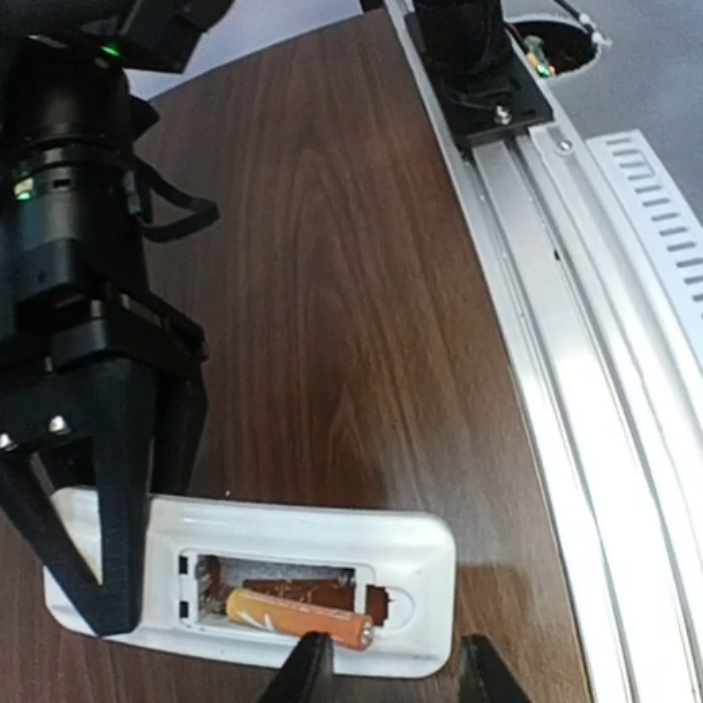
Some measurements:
end effector approach offset of the remote control near 263,540: 4.8cm
forward gripper travel left to the orange battery near 298,617: 3.4cm
the remote control near 263,540 side relative to gripper (left/right): Left
the metal rail near 619,374 lateral displacement from the fingertips: 10.6cm right
forward gripper travel left to the metal rail near 619,374: 16.0cm
